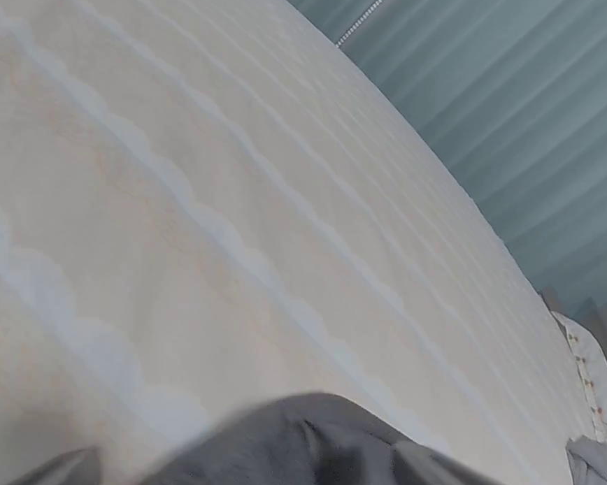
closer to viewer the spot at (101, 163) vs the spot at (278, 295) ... the spot at (101, 163)
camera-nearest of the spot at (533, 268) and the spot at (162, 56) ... the spot at (162, 56)
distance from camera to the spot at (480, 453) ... 0.212 m
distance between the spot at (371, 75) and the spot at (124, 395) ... 1.356 m
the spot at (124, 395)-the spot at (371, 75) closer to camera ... the spot at (124, 395)
